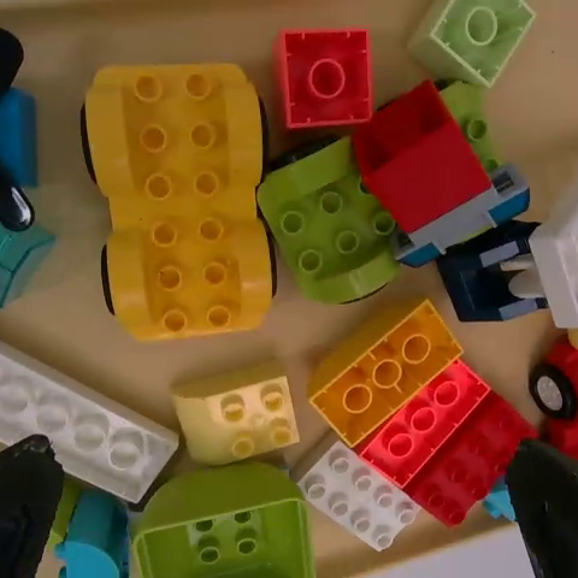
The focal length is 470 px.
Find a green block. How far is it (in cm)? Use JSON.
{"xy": [222, 529], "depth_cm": 20.4}
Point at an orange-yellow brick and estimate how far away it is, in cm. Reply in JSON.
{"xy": [384, 373], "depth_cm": 20.4}
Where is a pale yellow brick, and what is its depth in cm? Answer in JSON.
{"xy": [236, 413], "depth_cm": 19.4}
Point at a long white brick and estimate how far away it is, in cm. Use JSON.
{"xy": [42, 411], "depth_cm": 18.1}
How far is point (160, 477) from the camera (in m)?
0.21
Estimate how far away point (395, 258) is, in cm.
17.8
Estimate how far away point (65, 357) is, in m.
0.19
